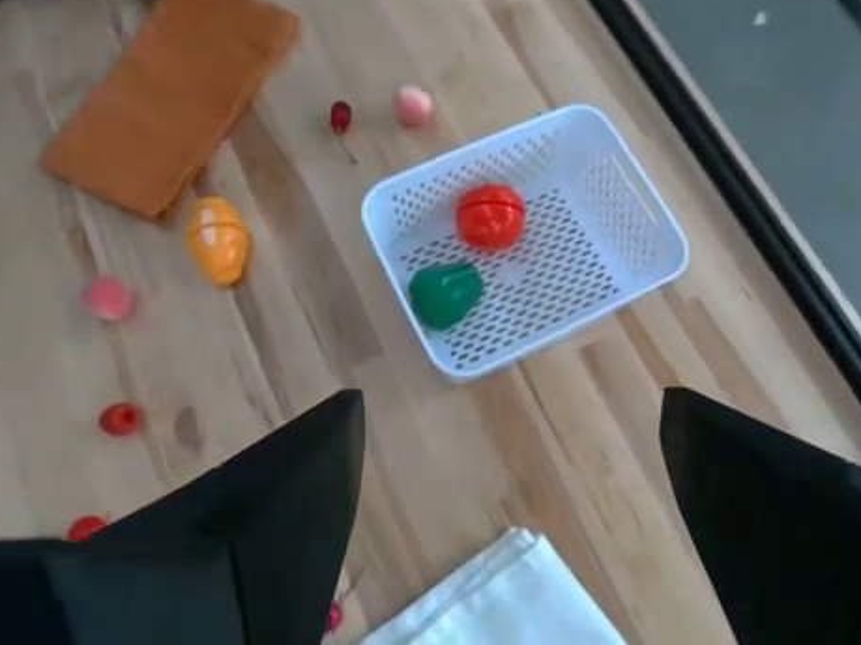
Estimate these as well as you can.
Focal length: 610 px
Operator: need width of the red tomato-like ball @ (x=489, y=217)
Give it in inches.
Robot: 2.1in
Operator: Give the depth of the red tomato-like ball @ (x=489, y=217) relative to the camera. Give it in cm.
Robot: 45.3cm
